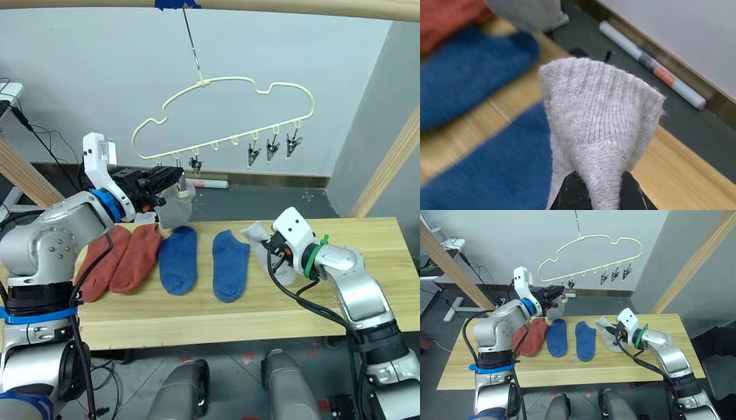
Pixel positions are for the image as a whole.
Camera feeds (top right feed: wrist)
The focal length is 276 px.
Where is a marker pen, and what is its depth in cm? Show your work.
Location: (652, 64)
Edge pixels: (599, 23), (704, 106)
Apparent span = √((704 − 599)² + (106 − 23)²) = 134 px
Physical span ≈ 58.2 cm
Depth = focal length × physical span ÷ apparent span = 276 × 58.2 ÷ 134 = 119.9 cm
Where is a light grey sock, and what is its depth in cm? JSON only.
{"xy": [601, 119], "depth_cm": 9.3}
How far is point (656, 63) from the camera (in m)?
1.114
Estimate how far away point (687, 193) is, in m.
0.236
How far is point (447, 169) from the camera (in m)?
0.229
